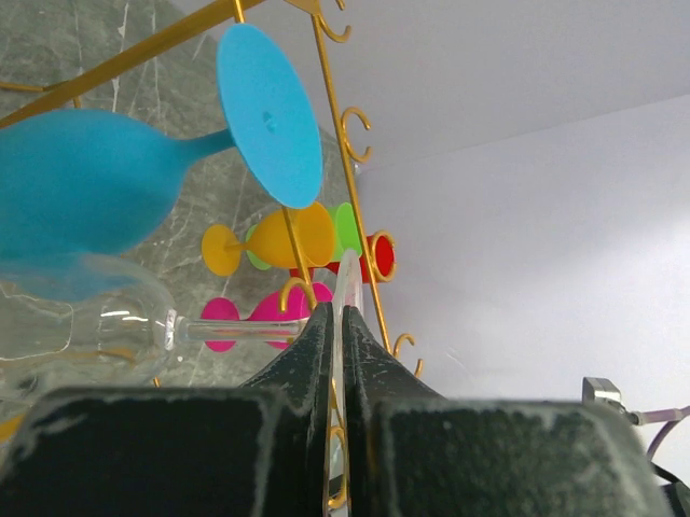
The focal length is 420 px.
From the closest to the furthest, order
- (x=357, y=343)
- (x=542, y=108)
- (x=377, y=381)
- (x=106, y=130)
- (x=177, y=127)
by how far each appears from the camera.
(x=377, y=381) < (x=357, y=343) < (x=106, y=130) < (x=177, y=127) < (x=542, y=108)

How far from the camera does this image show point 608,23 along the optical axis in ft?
1.951

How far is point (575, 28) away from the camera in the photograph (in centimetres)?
60.7

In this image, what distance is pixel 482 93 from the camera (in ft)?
2.511

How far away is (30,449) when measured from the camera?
3.2cm

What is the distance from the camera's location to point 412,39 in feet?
2.106

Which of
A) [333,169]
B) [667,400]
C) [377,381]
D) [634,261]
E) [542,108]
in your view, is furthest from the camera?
[333,169]

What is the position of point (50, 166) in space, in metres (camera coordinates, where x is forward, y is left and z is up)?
(0.180, 0.127, 0.041)

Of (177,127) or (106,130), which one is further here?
(177,127)

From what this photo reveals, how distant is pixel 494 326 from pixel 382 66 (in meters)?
0.535

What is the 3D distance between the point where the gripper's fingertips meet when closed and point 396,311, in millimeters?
813

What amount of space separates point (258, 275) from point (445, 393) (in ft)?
1.534

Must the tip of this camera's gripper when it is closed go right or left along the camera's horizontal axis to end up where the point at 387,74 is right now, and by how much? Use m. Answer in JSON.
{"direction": "right", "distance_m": 0.074}

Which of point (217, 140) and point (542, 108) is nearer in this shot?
point (217, 140)

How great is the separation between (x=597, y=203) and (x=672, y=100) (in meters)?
0.217

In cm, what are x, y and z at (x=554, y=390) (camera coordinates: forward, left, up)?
(76.9, -38.8, -23.8)

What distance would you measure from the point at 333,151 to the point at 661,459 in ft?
2.721

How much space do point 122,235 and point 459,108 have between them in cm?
75.0

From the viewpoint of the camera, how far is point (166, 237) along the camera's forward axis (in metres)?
0.527

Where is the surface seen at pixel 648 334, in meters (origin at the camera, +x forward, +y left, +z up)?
(0.715, -0.523, -0.126)

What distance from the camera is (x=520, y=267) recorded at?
2.757 ft

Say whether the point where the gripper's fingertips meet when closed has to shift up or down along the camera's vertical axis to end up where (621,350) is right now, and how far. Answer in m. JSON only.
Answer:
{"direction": "down", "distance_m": 0.138}

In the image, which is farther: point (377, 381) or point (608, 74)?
point (608, 74)

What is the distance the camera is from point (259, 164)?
0.518 feet

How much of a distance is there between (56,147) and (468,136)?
0.853 metres

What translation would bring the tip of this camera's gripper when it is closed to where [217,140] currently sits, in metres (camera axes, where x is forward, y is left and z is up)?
(0.035, 0.057, 0.072)

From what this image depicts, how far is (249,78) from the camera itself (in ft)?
0.531
